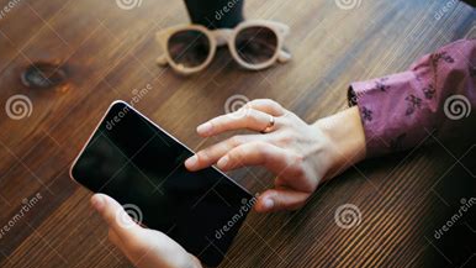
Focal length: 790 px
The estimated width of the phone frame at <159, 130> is 8.6cm.
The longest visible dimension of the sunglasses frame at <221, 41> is 12.2cm.
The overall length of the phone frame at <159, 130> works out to 16.1cm.
